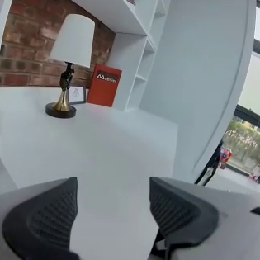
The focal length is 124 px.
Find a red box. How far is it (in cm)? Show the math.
Position in the image: (105, 86)
Edge pixels: (91, 82), (117, 89)
Size in the image = √((117 − 91)² + (89 − 82)²) = 27 px
Physical size ≈ 17.2 cm
Distance = focal length × physical size ÷ size in the image = 124 × 17.2 ÷ 27 = 79.0 cm
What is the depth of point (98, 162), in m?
0.297
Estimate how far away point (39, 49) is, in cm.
48.9
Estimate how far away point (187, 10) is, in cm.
94.2
